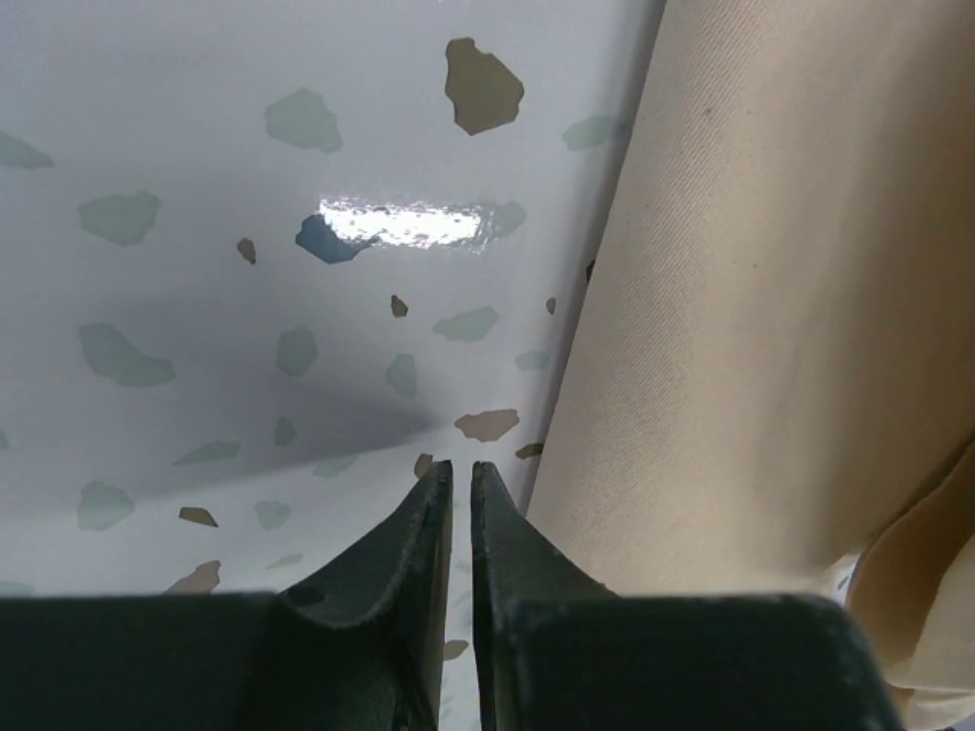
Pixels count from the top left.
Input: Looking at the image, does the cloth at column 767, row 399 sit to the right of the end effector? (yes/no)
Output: Yes.
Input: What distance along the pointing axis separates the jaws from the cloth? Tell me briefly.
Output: About 3.0 cm along the axis.
